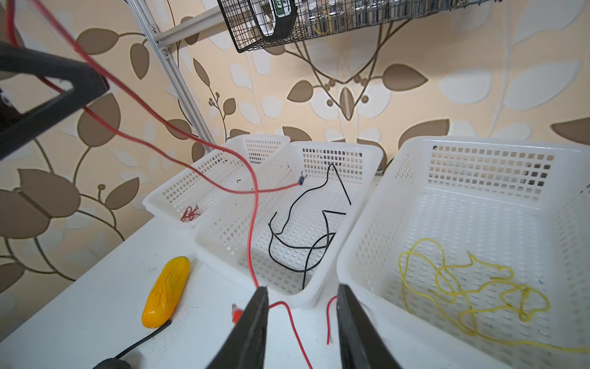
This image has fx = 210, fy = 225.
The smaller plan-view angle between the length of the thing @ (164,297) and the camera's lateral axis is 88 deg.
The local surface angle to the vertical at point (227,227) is 12 deg.
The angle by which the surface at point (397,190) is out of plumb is 14 deg.
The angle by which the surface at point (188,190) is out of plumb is 13 deg.
